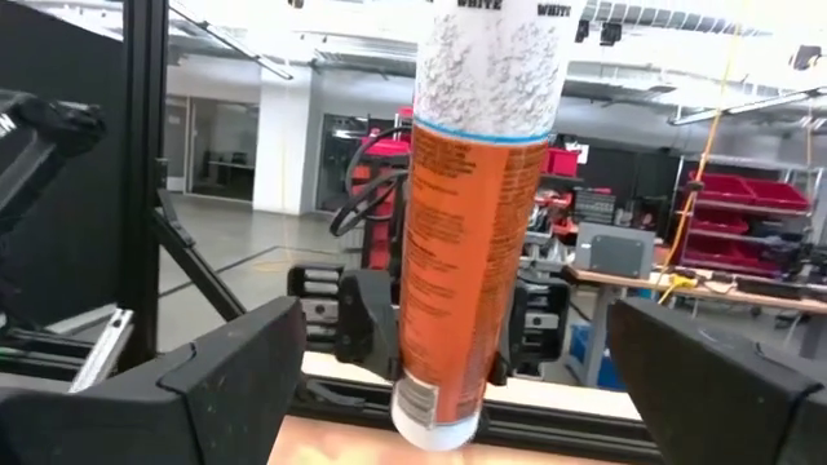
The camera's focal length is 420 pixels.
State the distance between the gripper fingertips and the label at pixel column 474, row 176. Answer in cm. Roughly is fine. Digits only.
5
